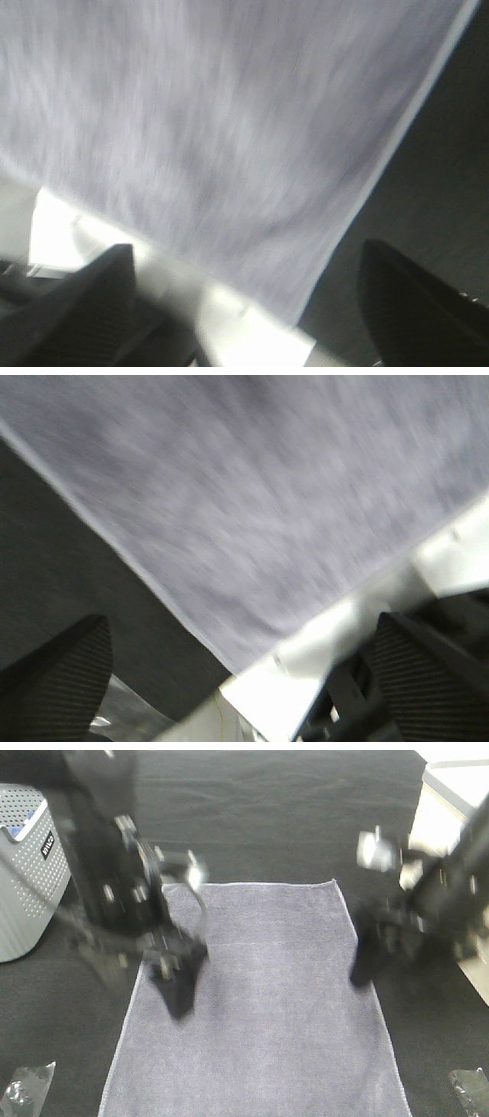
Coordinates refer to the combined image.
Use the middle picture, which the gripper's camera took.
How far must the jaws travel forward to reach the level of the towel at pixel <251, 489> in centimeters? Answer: 11.5
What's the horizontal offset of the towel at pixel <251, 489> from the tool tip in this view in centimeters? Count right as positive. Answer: 0.7
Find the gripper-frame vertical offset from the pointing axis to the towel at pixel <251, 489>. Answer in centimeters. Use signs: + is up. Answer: 2.3
